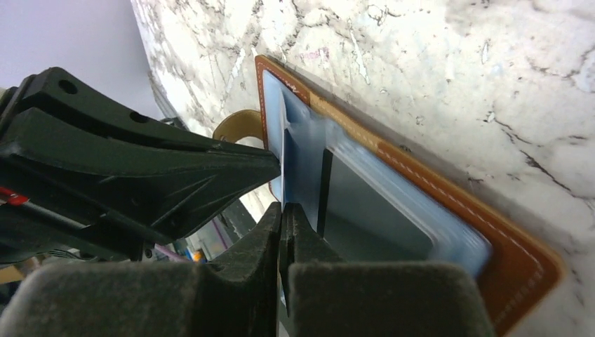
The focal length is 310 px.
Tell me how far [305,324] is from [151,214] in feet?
0.53

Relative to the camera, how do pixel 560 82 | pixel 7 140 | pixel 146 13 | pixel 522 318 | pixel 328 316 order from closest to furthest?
pixel 328 316, pixel 560 82, pixel 522 318, pixel 7 140, pixel 146 13

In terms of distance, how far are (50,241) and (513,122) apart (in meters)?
0.20

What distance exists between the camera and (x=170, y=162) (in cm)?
15.2

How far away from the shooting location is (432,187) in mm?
94

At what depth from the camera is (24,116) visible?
12.0 centimetres

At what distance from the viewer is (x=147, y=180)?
6.23 inches

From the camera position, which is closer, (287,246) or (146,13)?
(287,246)

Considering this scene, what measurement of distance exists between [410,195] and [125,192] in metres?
0.14

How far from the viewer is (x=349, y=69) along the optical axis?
0.385ft

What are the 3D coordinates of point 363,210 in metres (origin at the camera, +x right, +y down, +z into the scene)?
(0.027, 0.017, 0.127)

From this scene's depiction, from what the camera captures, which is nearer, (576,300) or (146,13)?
(576,300)

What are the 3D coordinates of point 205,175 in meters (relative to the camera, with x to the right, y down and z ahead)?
(-0.052, 0.003, 0.166)

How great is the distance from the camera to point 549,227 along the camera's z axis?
0.07m

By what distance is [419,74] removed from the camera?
92 mm

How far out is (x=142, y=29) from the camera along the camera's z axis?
1.714ft
